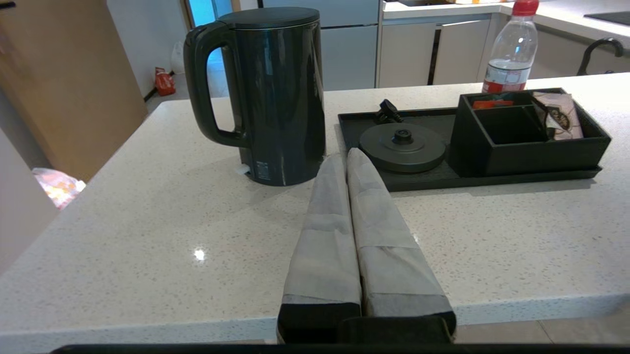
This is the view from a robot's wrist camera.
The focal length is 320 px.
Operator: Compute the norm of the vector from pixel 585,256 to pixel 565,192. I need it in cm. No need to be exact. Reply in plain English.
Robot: Around 12 centimetres, point to point.
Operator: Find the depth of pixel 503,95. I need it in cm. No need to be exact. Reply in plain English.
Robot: Somewhere near 50 centimetres.
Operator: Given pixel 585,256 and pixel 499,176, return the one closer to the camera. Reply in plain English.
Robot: That would be pixel 585,256.
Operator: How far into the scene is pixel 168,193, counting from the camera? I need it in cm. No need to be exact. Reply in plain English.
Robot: Pixel 168,193 sits about 48 centimetres away.
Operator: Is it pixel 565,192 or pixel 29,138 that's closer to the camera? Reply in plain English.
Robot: Pixel 565,192.
